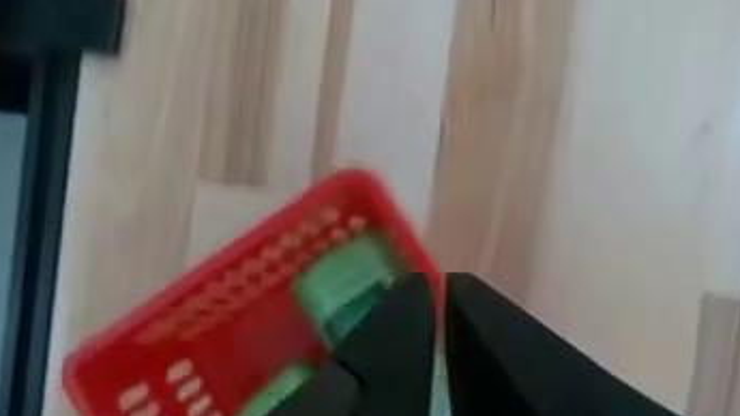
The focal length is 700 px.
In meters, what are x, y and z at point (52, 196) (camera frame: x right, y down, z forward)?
(-0.124, -0.005, 0.271)

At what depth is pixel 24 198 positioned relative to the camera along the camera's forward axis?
275 mm

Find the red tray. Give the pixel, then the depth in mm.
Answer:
(230, 327), 252 mm

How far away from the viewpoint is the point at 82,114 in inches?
10.48

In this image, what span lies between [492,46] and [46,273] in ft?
0.625

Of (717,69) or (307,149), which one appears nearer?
(717,69)

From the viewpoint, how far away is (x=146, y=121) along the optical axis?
261 mm

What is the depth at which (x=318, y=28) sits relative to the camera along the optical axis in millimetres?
246

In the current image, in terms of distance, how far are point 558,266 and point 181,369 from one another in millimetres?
134

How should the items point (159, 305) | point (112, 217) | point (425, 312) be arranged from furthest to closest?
1. point (112, 217)
2. point (159, 305)
3. point (425, 312)

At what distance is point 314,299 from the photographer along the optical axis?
22.3 centimetres

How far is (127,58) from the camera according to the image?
261 mm

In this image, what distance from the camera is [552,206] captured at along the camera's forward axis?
23.2 centimetres

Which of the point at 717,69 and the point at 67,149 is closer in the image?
the point at 717,69

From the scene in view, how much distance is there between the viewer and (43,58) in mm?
270

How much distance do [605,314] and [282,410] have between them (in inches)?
7.35

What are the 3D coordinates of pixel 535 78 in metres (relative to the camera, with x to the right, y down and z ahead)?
(0.055, -0.043, 0.231)

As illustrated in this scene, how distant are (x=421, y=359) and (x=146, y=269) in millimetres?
207
